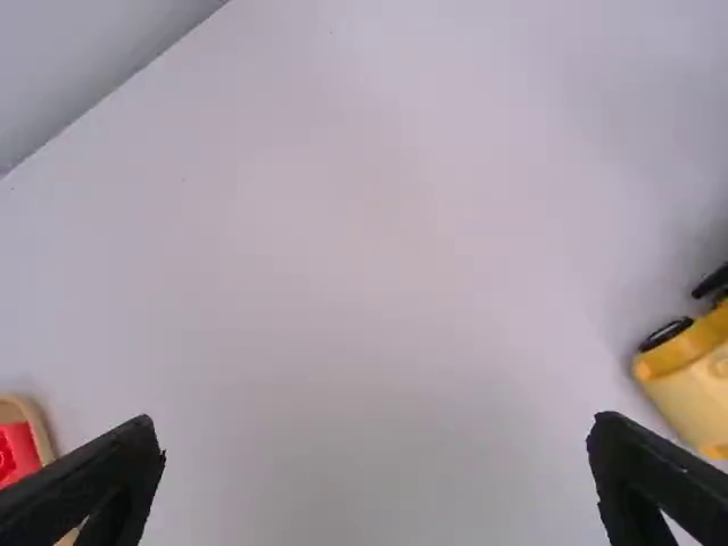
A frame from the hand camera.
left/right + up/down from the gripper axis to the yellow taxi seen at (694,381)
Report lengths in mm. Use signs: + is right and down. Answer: 136, 49
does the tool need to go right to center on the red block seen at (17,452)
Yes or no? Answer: no
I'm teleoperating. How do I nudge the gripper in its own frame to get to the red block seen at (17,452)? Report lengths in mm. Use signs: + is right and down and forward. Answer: -220, 144, 126
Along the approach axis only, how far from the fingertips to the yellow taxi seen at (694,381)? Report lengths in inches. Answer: 3.1
